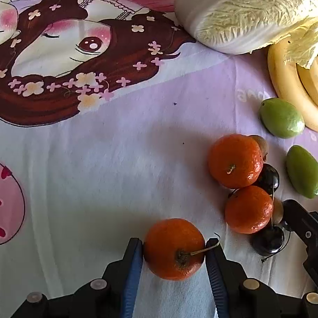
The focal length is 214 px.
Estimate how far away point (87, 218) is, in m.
0.125
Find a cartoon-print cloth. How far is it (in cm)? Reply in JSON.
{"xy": [68, 166], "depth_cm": 12.6}
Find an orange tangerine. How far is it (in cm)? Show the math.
Pixel: (174, 249)
Opposite edges: (144, 248), (203, 250)
Size in the image = √((203 − 144)² + (250 − 248)²) = 59 px
True size ≈ 3.3 cm
Depth = focal length × true size ÷ size in the image = 214 × 3.3 ÷ 59 = 12.0 cm
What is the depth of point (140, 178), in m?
0.141
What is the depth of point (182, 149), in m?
0.157
